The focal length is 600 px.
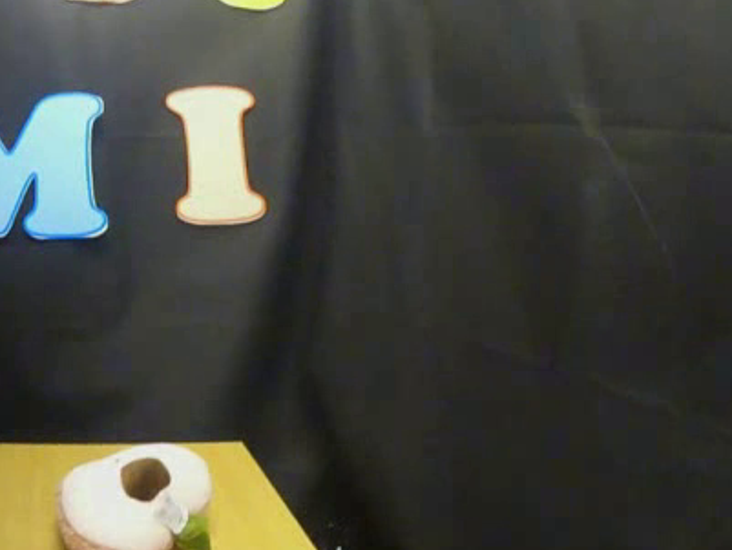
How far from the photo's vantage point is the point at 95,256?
0.797 m

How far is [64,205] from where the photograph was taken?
0.782m

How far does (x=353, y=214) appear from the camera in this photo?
98.5cm

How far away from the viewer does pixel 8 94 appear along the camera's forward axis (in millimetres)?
760

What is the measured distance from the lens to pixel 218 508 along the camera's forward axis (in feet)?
2.018

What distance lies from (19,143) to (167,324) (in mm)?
398

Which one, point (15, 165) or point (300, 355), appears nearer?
point (15, 165)

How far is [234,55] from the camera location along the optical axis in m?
0.978

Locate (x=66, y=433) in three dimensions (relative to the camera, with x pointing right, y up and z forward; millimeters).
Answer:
(-438, -271, 750)

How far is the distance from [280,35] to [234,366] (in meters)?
0.699

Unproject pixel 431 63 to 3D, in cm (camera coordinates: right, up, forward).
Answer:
(14.9, 39.5, 93.7)

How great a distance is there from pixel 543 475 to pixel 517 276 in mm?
284

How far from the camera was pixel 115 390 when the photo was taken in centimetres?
79.4

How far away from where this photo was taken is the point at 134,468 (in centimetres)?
49.0

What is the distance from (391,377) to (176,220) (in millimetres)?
428

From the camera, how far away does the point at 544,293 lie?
2.467ft

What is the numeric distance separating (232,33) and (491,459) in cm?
88.7

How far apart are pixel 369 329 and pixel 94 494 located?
0.550 metres

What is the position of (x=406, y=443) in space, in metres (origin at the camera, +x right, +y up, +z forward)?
(0.072, -0.270, 0.843)
